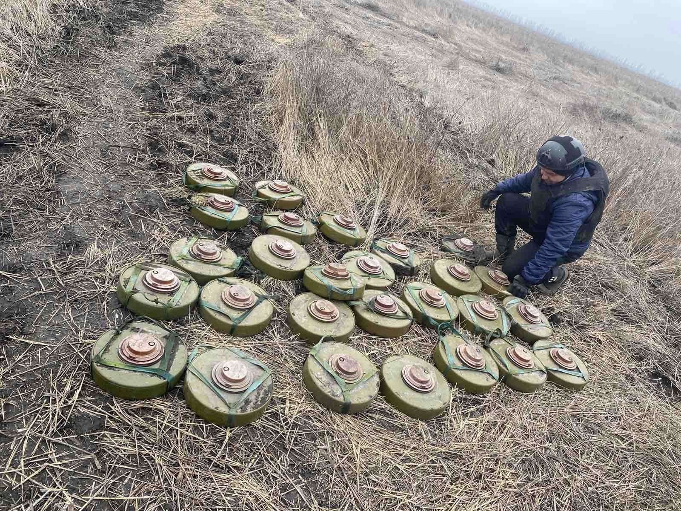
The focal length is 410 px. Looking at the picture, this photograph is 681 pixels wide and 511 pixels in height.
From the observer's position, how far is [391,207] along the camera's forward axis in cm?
460

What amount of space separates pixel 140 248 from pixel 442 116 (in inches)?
227

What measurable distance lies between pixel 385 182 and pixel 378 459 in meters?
3.11

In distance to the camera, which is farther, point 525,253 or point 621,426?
point 525,253

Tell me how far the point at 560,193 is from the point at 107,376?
12.6 feet

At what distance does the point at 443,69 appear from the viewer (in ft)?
37.6

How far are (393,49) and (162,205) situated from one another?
911 centimetres

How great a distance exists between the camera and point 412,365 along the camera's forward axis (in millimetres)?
2861

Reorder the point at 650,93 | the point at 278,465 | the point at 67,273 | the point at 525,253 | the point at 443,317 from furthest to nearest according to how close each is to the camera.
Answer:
the point at 650,93 > the point at 525,253 > the point at 443,317 > the point at 67,273 > the point at 278,465

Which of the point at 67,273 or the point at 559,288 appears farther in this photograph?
the point at 559,288

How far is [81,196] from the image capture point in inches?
133

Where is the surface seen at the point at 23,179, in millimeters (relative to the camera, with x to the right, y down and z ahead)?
(-2574, -616, 3293)

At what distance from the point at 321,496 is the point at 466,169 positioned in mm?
4997

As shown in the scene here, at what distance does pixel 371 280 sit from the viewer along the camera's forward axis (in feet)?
11.6

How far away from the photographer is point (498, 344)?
338cm

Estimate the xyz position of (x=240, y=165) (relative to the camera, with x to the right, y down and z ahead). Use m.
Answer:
(-1.11, -1.00, 4.52)

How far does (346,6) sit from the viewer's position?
14289 mm

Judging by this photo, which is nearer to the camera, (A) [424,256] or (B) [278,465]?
(B) [278,465]

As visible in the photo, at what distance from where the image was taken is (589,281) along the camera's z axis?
4.77 metres

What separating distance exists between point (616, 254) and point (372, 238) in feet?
11.8

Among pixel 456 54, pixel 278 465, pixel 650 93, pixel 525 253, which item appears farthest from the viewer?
pixel 650 93

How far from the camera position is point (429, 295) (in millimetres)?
3502

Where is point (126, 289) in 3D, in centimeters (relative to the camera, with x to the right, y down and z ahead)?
(-137, 22, 260)
